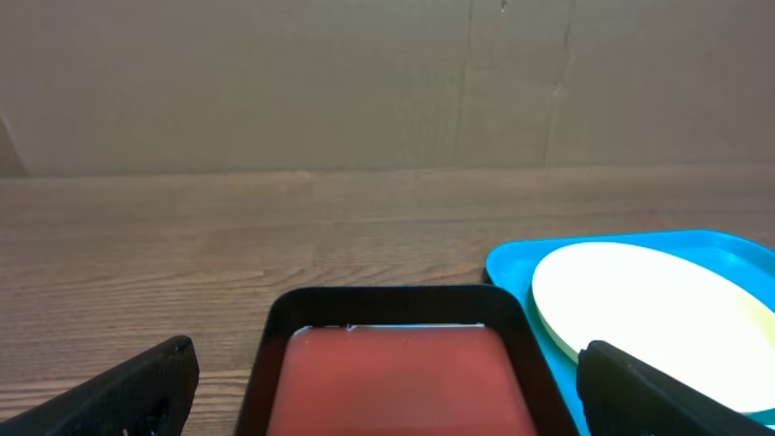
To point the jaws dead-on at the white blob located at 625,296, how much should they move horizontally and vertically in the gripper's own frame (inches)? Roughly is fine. right 8 inches; down 6 inches
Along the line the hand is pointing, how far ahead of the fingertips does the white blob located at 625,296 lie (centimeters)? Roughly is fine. ~22 centimeters
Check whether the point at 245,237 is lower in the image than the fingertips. no
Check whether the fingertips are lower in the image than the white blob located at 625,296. yes
